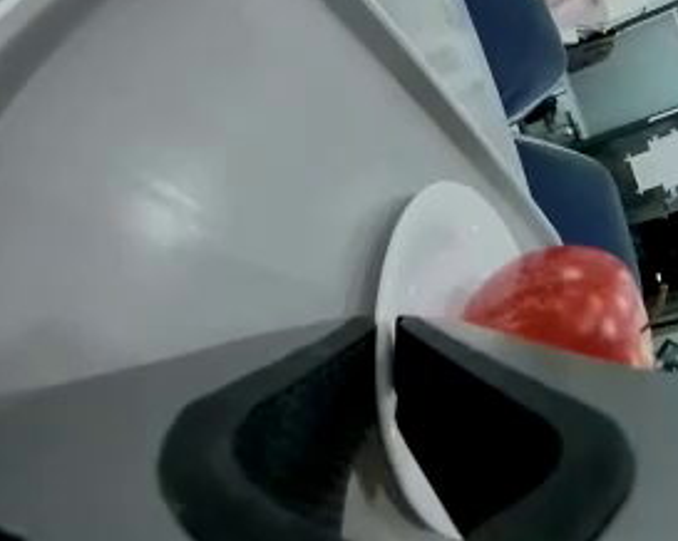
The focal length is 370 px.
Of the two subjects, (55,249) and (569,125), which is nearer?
(55,249)

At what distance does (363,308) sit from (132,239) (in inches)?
3.60

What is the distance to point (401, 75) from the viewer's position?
17.9cm

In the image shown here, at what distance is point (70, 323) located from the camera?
0.085 meters

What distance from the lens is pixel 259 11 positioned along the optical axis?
0.393 ft

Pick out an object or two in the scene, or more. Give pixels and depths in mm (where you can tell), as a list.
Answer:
- apple [565, 304]
- tray [88, 135]: 82 mm

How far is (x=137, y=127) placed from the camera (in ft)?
0.297

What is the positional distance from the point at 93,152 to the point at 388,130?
0.133 metres

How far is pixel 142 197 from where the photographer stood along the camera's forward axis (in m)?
0.092

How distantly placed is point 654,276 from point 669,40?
6.985 ft

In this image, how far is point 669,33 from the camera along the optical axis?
203.9 centimetres

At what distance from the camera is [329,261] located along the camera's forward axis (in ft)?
0.461

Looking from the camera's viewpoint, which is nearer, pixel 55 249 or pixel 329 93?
pixel 55 249

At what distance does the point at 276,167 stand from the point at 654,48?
12.554 feet

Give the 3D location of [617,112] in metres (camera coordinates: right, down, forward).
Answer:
(2.454, -1.230, 2.557)

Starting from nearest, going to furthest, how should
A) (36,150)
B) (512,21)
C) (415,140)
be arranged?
(36,150) → (415,140) → (512,21)

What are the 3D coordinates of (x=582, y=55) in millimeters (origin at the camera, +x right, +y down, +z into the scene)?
(1825, -1489, 2106)

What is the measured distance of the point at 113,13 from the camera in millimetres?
84
